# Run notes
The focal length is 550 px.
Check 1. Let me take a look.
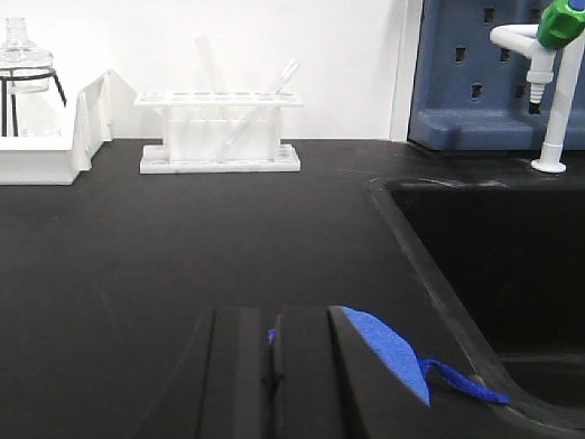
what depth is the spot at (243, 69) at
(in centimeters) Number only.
86.1
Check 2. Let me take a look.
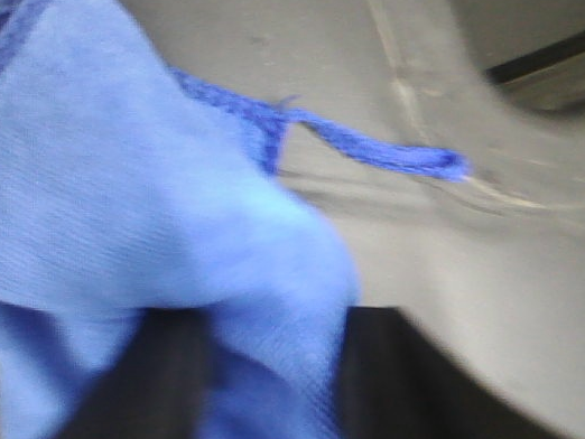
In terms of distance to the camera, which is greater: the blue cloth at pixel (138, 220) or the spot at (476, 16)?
spot at (476, 16)
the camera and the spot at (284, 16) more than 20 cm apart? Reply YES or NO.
NO
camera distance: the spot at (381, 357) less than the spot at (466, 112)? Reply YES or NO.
YES
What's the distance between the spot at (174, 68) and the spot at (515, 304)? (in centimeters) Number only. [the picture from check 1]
61.3
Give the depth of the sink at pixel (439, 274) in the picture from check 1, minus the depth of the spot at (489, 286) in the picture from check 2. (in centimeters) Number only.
35.6
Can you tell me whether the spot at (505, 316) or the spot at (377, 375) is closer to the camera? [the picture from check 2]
spot at (377, 375)
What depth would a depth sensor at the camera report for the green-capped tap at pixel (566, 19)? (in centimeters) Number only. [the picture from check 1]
60.0
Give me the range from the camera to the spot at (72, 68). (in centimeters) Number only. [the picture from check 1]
82.7
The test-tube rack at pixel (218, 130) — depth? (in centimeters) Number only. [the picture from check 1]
76.0
